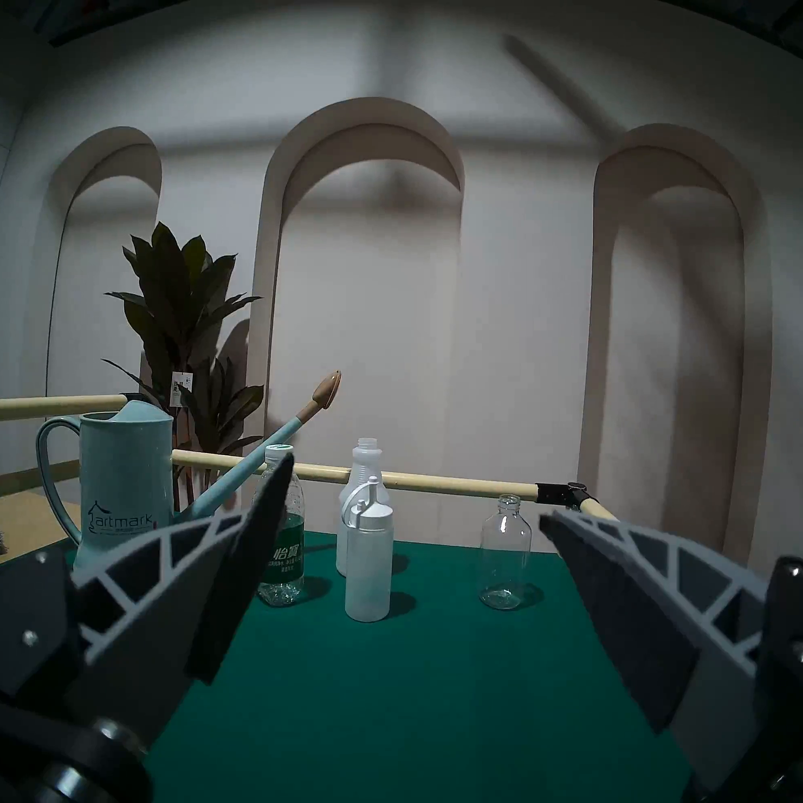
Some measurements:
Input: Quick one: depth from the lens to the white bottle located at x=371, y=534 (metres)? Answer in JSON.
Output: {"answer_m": 0.422}
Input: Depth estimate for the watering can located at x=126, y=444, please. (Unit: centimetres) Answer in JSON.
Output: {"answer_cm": 41.8}
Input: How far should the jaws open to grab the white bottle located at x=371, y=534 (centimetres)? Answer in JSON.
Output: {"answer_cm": 5.0}
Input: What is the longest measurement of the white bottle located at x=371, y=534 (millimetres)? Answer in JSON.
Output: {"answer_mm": 155}
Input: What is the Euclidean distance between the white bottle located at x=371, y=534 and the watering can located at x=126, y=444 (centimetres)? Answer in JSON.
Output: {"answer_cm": 29.8}
